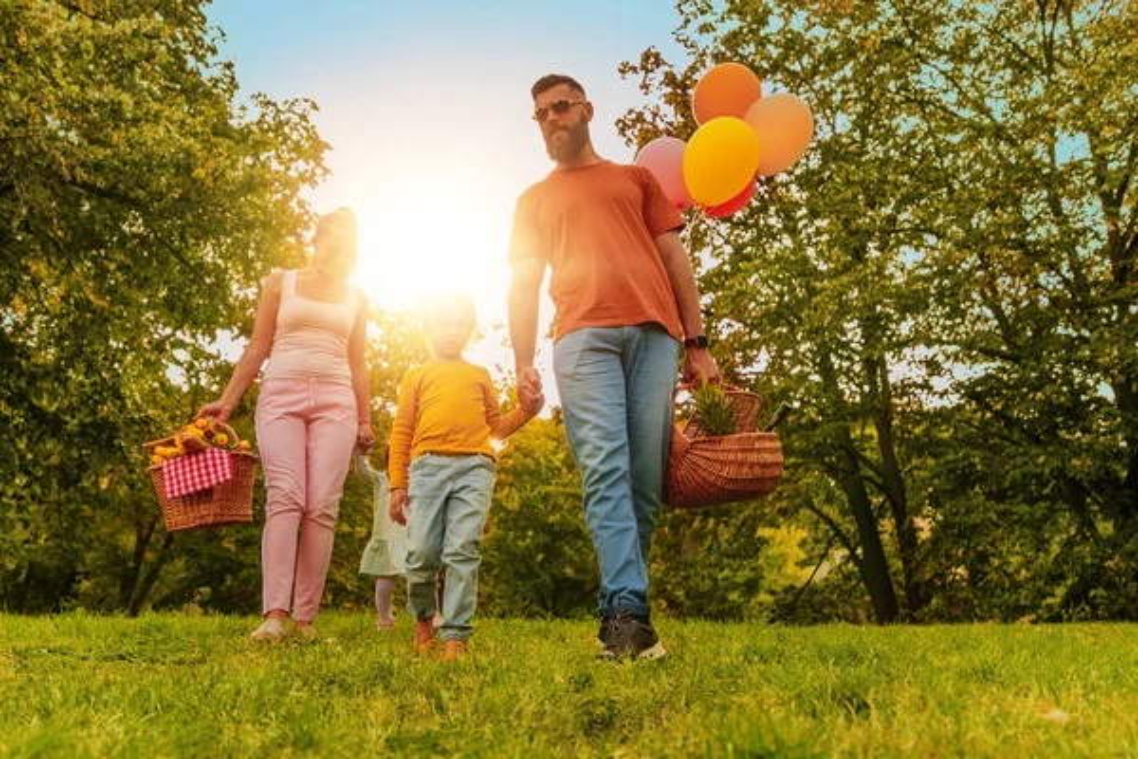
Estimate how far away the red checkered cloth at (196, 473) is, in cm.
498.4
